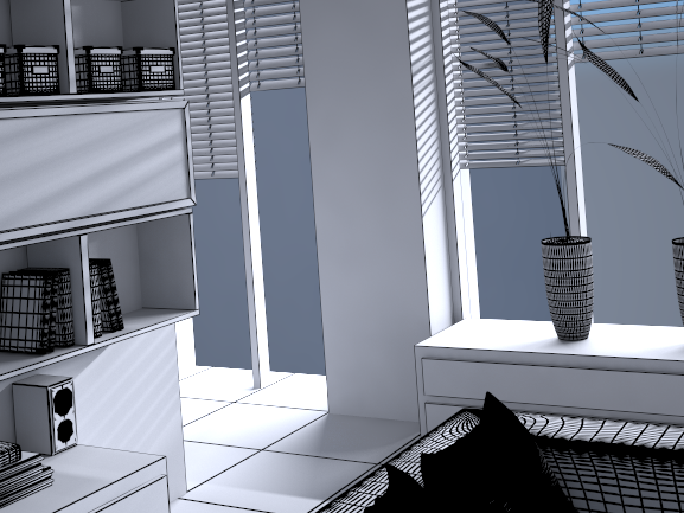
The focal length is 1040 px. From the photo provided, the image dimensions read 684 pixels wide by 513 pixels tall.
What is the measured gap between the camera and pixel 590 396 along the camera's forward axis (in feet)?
14.3

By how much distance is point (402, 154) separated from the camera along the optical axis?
499 centimetres

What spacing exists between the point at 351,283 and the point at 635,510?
2.47m

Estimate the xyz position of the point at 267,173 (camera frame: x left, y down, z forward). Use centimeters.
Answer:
(88, -97, 1227)

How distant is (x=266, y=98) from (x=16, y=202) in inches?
358

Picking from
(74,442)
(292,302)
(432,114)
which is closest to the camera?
(74,442)

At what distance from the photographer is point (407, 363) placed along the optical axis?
5.16 metres

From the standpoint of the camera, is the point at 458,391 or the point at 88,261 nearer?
the point at 88,261

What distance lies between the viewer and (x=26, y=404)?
11.9ft

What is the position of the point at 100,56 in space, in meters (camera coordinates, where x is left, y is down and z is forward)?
(0.84, -0.69, 3.57)

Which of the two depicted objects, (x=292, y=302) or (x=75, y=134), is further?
(x=292, y=302)

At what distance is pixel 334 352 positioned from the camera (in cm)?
536

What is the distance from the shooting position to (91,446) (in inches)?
158

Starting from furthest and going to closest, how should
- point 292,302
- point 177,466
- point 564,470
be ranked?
point 292,302 > point 177,466 > point 564,470

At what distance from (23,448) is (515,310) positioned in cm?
1339

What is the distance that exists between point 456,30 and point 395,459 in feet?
9.09

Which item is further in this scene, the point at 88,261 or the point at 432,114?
the point at 432,114

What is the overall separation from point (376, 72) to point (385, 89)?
95mm

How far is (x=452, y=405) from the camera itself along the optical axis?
469 cm

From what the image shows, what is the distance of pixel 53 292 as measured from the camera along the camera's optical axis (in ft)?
11.5

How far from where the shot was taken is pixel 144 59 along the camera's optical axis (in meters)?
3.76

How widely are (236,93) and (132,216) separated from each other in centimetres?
223

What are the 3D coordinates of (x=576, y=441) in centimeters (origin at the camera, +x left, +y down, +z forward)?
(-66, 51, 305)
